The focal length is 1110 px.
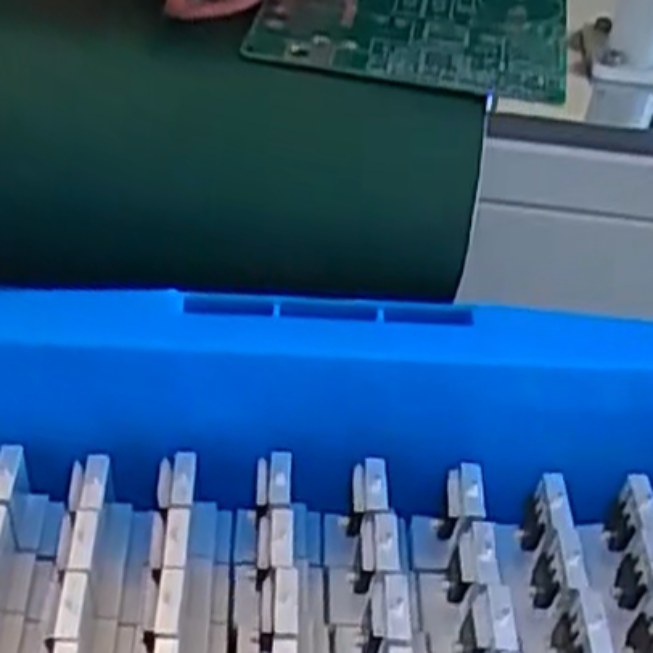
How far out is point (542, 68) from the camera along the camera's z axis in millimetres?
436

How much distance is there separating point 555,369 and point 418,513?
77 mm

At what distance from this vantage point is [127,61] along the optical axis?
46.2 cm

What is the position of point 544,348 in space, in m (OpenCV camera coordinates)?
(0.081, 0.008, 0.414)

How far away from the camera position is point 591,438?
423 millimetres

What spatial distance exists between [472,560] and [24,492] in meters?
0.17

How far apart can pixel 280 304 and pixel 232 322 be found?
2.0 centimetres

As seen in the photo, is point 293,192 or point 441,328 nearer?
point 441,328

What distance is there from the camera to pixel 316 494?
16.54 inches

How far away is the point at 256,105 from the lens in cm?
44.1

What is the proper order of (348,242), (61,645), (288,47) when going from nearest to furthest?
(61,645) < (288,47) < (348,242)

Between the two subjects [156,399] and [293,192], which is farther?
[293,192]

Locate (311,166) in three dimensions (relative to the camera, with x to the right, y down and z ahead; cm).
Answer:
(-0.6, -6.6, 46.2)

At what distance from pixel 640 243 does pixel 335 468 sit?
1.124 ft

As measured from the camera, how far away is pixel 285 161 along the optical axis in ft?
1.51

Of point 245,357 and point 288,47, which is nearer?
point 245,357

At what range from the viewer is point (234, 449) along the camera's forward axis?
1.338 ft

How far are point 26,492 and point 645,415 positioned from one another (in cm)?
23.6

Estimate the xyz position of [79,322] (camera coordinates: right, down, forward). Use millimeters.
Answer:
(-87, -1, 392)

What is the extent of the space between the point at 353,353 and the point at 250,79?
11.9 centimetres

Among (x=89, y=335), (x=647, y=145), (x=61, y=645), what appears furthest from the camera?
(x=647, y=145)

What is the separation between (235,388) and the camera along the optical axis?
0.40 m

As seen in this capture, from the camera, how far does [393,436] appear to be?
41.2cm
